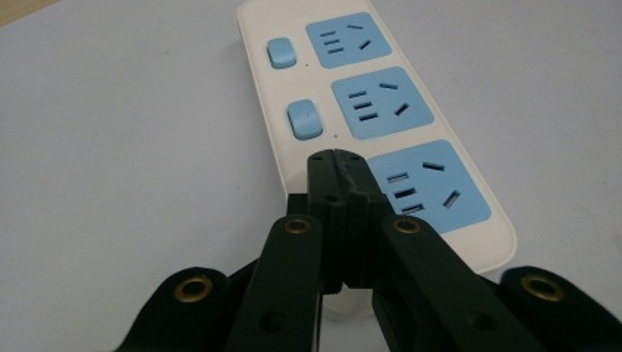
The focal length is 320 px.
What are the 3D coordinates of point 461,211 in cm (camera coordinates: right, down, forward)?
(5.1, 1.2, 10.7)

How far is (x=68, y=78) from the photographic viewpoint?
0.621ft

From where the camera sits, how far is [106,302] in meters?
0.125

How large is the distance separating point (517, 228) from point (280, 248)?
0.380 feet

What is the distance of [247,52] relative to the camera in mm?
154

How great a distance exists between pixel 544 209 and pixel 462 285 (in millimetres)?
110

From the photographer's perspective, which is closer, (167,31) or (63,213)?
(63,213)

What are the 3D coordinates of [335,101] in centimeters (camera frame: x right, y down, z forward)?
(1.0, -3.1, 13.3)

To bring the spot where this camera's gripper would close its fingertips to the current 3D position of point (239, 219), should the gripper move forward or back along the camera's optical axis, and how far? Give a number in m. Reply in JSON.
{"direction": "forward", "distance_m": 0.029}

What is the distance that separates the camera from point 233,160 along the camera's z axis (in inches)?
6.14

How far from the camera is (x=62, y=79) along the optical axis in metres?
0.189

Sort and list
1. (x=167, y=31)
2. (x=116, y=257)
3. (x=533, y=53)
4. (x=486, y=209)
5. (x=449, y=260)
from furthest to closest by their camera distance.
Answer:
(x=167, y=31) → (x=533, y=53) → (x=116, y=257) → (x=486, y=209) → (x=449, y=260)

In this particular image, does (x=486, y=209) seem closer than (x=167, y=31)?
Yes

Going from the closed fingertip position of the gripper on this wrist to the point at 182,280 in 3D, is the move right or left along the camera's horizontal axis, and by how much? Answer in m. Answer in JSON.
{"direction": "left", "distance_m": 0.034}

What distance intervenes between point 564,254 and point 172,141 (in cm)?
18.4

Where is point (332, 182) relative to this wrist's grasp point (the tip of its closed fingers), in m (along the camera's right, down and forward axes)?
(-0.004, 0.000, -0.025)

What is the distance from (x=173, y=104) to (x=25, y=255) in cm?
9.6

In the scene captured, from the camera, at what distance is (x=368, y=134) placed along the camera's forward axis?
4.88 inches

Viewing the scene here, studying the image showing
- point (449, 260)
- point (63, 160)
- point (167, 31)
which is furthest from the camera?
point (167, 31)

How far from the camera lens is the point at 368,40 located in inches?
5.93

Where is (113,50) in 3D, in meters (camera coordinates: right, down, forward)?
(-0.125, -0.080, 0.200)

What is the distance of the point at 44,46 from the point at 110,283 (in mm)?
174

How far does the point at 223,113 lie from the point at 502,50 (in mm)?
165

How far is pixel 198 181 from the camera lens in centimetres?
15.1

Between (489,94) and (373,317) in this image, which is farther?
(489,94)

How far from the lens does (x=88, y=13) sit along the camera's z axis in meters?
0.220

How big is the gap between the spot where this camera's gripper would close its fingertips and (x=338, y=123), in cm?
2.8
